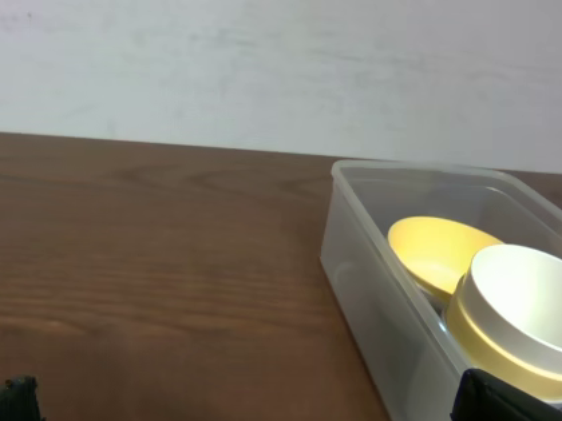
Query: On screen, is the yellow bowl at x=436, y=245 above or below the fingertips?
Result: Above
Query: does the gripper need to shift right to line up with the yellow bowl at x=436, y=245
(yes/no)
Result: Yes
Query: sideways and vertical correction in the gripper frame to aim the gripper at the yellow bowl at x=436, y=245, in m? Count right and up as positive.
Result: [0.175, -0.099]
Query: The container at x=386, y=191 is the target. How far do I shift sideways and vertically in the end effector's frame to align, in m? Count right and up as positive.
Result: [0.133, -0.060]
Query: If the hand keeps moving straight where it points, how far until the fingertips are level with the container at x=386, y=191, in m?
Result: 0.301
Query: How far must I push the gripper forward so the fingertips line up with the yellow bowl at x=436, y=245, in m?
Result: 0.272
